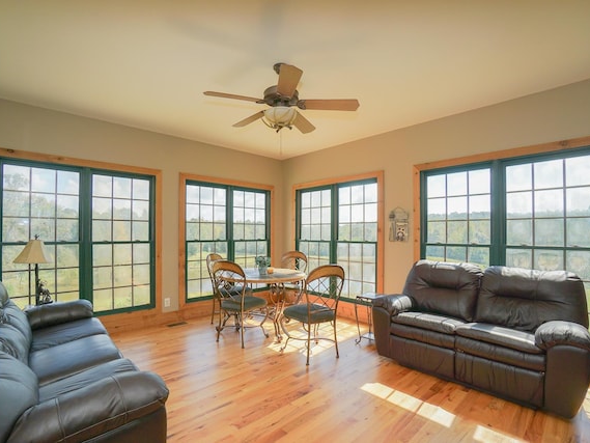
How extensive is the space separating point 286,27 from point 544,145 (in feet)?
9.78

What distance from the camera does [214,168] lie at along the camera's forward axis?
17.1 feet

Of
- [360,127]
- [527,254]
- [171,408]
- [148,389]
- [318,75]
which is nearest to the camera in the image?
[148,389]

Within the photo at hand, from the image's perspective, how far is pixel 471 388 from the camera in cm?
280

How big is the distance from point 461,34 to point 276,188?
13.9ft

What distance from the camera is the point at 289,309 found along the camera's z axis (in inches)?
142

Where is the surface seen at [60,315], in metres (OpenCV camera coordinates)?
(-2.21, 0.89, 2.82)

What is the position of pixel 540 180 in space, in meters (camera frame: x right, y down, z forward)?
(2.70, -0.46, 3.39)

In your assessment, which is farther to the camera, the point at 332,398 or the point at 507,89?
the point at 507,89

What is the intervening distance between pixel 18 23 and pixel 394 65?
298cm

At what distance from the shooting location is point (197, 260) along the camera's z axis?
506cm

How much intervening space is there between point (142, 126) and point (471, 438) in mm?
4985

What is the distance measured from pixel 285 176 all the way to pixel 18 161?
4.12 meters

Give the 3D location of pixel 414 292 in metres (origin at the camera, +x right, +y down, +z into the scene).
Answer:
(1.40, 0.83, 3.60)

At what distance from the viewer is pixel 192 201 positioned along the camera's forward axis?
5033mm

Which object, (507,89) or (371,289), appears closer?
(507,89)

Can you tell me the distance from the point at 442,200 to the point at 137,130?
4.44 m

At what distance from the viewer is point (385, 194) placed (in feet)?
15.3

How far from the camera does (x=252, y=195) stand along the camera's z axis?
19.3 ft

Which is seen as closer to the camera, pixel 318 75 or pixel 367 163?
pixel 318 75

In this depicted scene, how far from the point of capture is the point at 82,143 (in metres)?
3.93

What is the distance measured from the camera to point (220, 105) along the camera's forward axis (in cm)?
363

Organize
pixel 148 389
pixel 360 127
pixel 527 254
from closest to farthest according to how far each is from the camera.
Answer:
1. pixel 148 389
2. pixel 527 254
3. pixel 360 127
